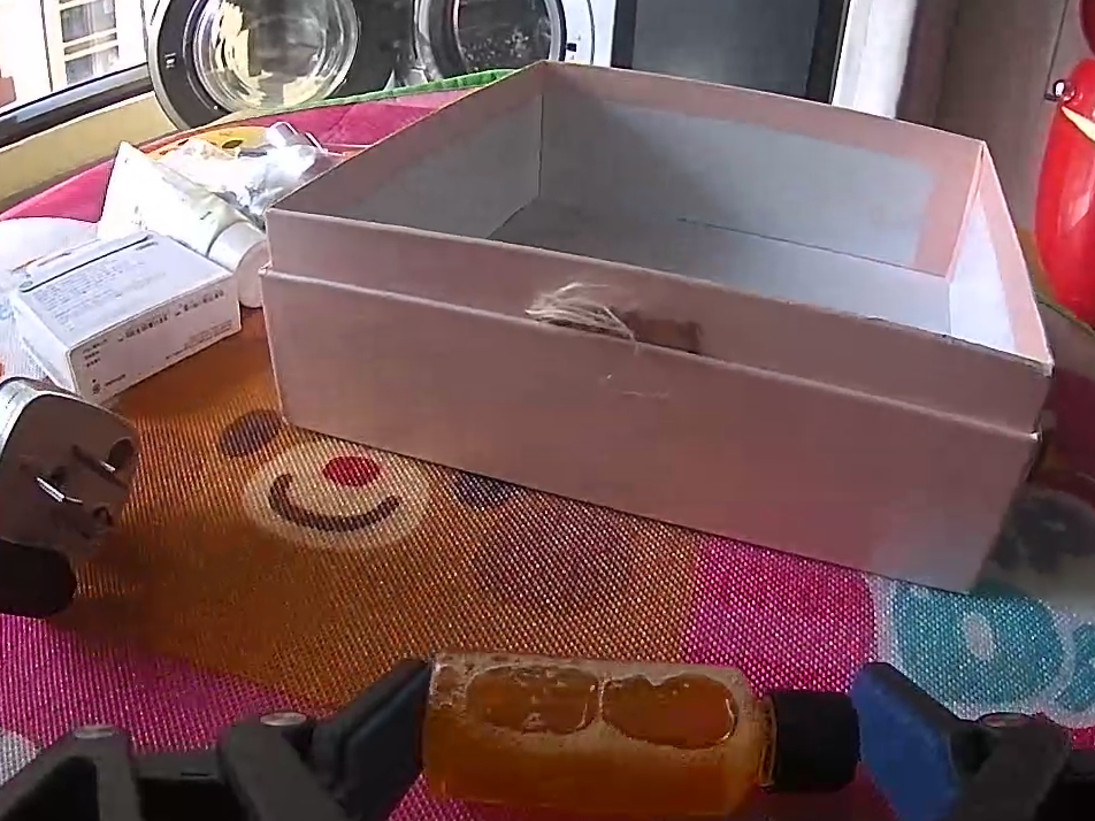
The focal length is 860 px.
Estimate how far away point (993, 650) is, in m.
0.196
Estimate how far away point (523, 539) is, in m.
0.214
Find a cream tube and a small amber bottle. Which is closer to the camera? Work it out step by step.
Cream tube: pixel (148, 197), depth ≈ 30.5 cm
Small amber bottle: pixel (526, 731), depth ≈ 13.0 cm
Comparison: 13.0 < 30.5
Answer: small amber bottle
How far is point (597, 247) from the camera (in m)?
0.345
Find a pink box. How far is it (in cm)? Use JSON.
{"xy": [839, 265], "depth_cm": 35.2}
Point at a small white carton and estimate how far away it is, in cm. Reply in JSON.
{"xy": [104, 316], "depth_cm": 23.9}
